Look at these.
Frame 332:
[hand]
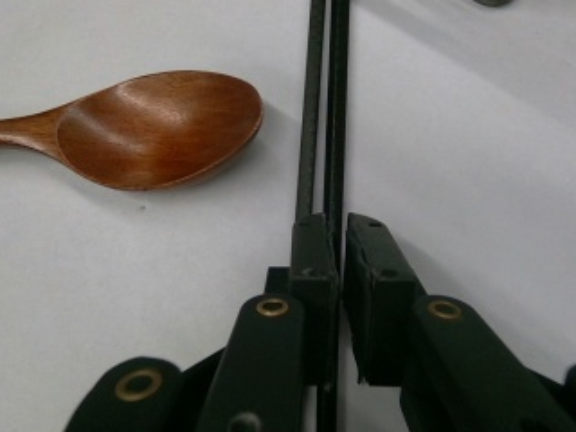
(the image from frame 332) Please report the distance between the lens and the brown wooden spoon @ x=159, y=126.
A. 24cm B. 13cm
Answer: B. 13cm
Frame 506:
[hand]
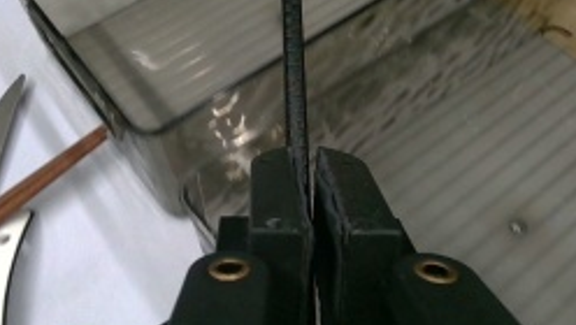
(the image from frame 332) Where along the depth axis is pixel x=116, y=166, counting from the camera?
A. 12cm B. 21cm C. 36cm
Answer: A. 12cm
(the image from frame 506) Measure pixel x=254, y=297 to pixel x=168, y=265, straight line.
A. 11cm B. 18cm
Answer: B. 18cm
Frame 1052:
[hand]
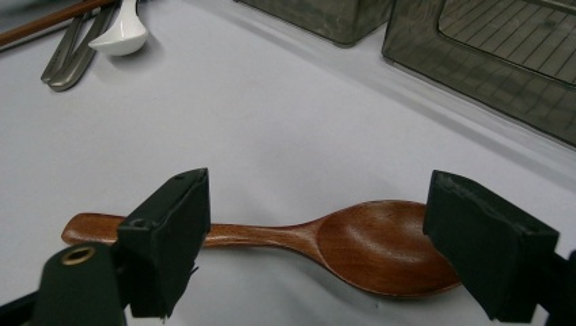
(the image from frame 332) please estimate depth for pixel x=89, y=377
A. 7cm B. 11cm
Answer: B. 11cm
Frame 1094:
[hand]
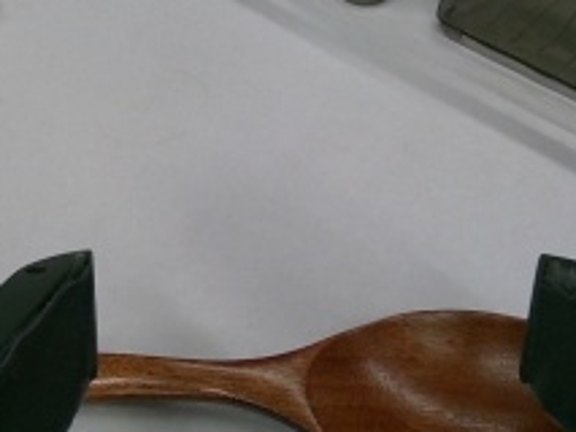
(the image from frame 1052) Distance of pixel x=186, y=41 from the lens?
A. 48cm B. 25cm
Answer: B. 25cm
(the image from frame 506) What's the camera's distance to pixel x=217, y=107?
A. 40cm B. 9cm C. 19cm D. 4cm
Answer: C. 19cm
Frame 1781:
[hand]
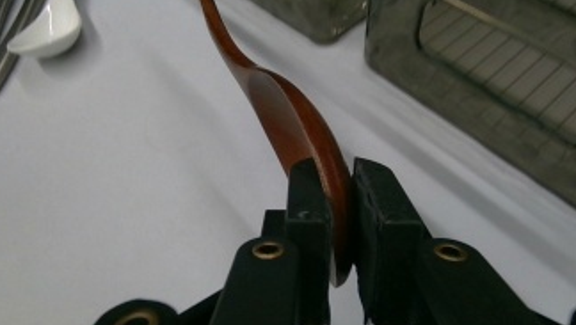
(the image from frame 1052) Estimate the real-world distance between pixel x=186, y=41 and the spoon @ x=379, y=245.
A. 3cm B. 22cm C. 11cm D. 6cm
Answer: B. 22cm
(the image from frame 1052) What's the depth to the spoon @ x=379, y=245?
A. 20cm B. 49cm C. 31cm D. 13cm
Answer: D. 13cm
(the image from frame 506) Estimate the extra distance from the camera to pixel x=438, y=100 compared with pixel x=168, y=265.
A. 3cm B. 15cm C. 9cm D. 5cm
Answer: D. 5cm
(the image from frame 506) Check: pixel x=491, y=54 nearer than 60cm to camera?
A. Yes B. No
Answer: A. Yes
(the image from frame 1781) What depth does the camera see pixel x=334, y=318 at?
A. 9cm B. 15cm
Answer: B. 15cm
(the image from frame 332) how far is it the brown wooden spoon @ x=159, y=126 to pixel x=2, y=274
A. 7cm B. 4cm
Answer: A. 7cm
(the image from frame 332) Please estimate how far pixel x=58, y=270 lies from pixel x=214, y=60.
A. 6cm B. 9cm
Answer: B. 9cm
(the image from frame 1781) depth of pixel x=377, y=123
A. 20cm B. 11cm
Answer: A. 20cm
